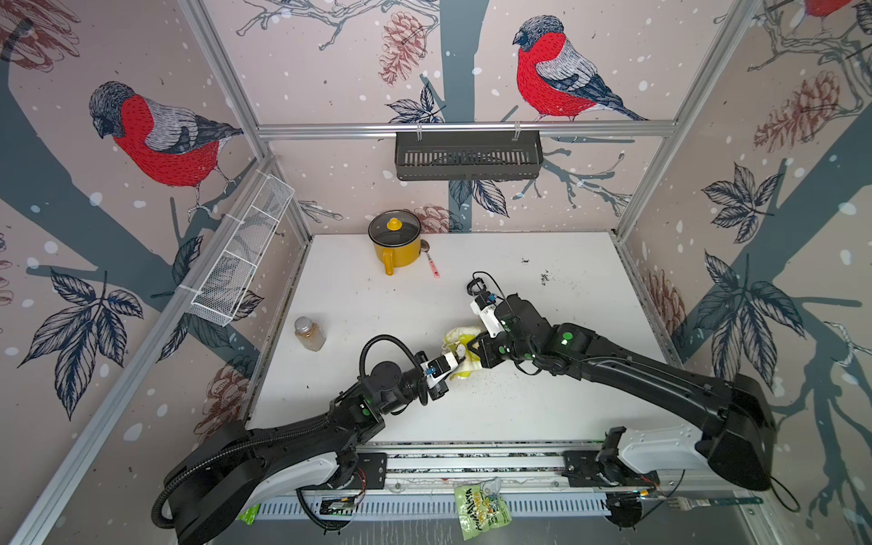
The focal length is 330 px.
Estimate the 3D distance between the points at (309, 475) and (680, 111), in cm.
122.9
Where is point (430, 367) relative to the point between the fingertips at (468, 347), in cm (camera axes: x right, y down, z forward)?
-8.1, 0.2, -13.8
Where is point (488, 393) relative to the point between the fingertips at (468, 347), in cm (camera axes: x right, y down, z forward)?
5.9, 14.6, 10.2
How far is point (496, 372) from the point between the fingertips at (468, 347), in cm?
18.9
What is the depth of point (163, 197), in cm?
68.3
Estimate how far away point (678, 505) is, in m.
0.693
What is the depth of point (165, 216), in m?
0.688
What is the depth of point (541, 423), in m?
0.827
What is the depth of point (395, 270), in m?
1.088
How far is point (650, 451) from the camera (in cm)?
60.8
